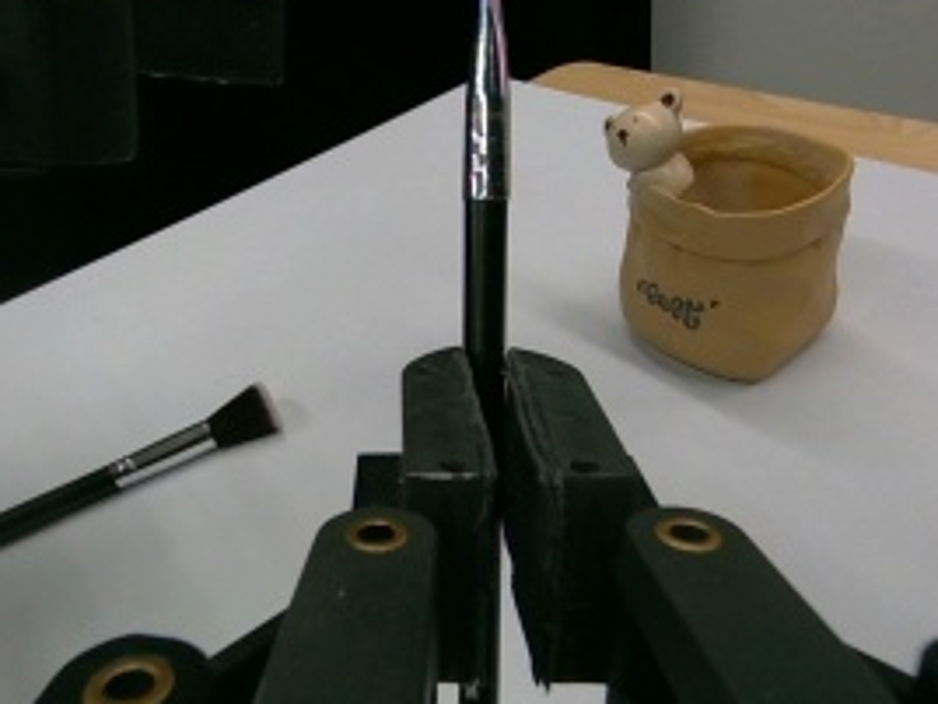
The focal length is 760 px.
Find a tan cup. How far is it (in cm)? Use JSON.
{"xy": [733, 246], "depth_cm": 26.3}
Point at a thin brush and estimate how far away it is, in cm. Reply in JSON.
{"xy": [243, 422], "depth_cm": 33.7}
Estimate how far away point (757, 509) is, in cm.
25.3
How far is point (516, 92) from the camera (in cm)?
60.1
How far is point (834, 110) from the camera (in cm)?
50.5
